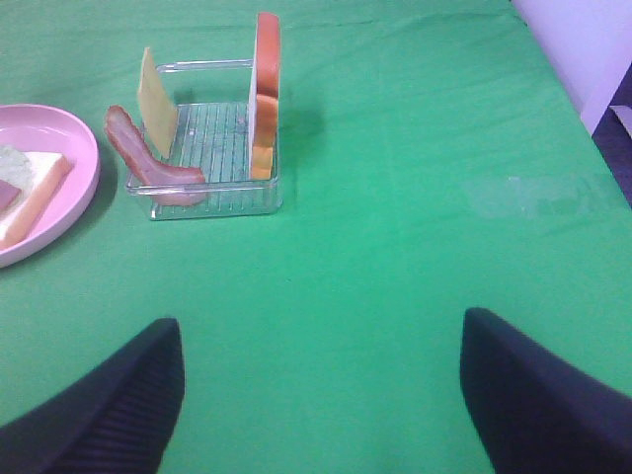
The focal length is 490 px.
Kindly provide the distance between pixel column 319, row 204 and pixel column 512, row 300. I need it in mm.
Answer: About 188 millimeters.
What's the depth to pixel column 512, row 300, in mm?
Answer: It's roughly 403 millimeters from the lens.
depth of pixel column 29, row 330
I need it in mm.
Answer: Depth: 392 millimeters.
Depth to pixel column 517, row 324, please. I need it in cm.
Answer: I'd say 38.9 centimeters.
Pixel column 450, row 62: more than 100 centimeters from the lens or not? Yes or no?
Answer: no
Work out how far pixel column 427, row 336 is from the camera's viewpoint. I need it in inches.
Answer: Estimated at 15.1 inches.
